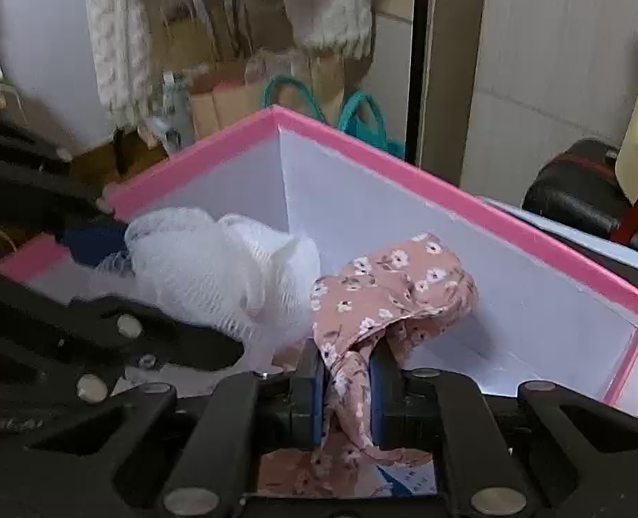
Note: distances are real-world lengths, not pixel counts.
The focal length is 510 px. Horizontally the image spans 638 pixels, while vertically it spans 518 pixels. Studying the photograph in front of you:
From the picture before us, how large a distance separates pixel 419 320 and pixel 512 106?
0.786 metres

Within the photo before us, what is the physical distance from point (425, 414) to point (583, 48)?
763 mm

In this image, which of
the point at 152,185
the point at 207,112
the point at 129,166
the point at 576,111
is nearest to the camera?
the point at 152,185

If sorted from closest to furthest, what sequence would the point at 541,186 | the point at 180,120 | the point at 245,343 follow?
the point at 245,343, the point at 541,186, the point at 180,120

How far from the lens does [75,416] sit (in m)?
0.082

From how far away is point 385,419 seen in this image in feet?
0.334

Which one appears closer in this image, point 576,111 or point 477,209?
point 477,209

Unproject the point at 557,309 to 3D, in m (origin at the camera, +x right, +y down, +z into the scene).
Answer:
(0.094, 0.021, 0.191)

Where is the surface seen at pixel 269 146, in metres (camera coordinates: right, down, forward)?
(-0.026, -0.059, 0.270)

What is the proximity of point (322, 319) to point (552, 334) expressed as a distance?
116 mm

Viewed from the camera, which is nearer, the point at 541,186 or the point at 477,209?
the point at 477,209

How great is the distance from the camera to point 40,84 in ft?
4.111

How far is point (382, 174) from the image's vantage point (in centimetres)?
23.0

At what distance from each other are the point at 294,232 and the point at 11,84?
129.1 centimetres

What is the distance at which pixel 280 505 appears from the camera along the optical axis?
0.196ft

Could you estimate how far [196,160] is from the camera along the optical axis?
9.49 inches

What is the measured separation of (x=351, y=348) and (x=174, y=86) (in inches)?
43.56

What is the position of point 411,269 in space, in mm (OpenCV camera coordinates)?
(27, 3, 152)

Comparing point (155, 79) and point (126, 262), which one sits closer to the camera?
point (126, 262)

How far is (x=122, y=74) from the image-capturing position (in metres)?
0.843

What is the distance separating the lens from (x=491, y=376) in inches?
9.75

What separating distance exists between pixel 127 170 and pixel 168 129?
0.436 m

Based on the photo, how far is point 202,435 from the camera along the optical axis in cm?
7.6
